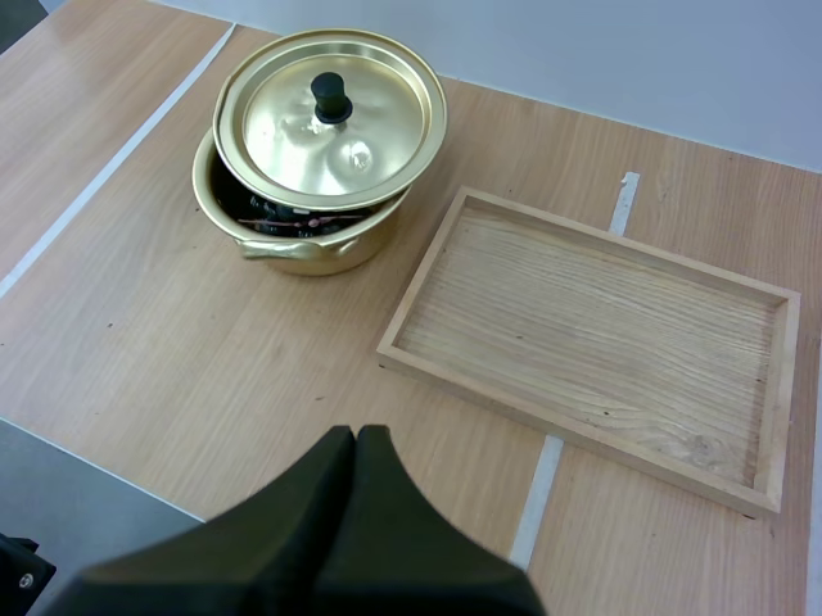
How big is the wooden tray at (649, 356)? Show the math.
Real size: about 26.1 cm
Opposite edges: (423, 261), (789, 410)
Size in the image = sqrt((789 - 423)^2 + (410 - 261)^2) = 395 px
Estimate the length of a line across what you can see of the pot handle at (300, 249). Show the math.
Real size: about 7.5 cm
Opposite edges: (242, 251), (352, 248)
Size in the image = sqrt((352 - 242)^2 + (251 - 248)^2) = 110 px
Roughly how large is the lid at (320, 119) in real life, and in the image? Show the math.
Real size: about 16.4 cm
Opposite edges: (215, 119), (446, 119)
Size in the image = 446 - 215 = 231 px
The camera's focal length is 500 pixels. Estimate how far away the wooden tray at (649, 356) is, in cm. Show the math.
Depth = focal length * real size / size in the image = 500 * 26.1 / 395 = 33.0 cm
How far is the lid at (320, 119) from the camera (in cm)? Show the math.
Depth = focal length * real size / size in the image = 500 * 16.4 / 231 = 35.5 cm
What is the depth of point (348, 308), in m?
0.384
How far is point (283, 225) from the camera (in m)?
0.342
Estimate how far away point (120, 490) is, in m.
0.327
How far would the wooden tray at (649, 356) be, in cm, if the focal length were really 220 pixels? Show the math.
Depth = focal length * real size / size in the image = 220 * 26.1 / 395 = 14.5 cm
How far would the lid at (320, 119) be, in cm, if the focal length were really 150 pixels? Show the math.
Depth = focal length * real size / size in the image = 150 * 16.4 / 231 = 10.6 cm
